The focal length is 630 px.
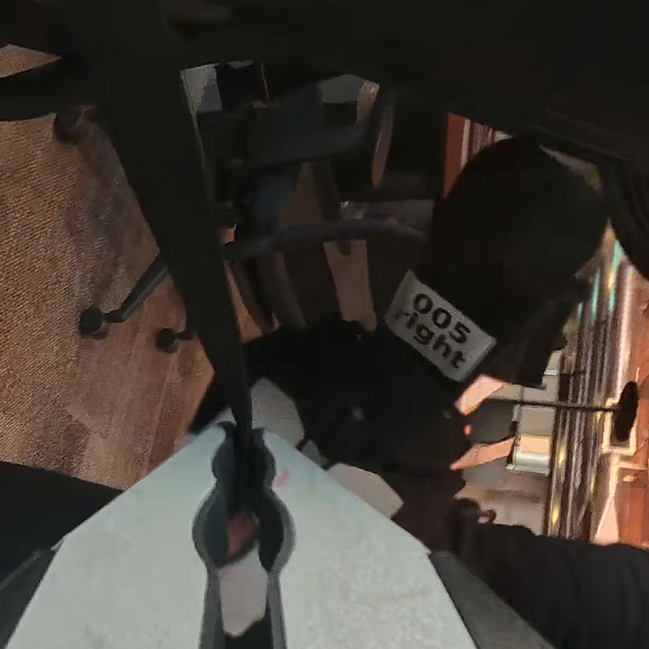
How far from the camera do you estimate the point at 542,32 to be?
0.124 metres

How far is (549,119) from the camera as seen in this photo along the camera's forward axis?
0.171 meters

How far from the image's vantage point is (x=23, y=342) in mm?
1203

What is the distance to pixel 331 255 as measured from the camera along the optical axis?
134.4 centimetres

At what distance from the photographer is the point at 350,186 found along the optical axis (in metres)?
1.681
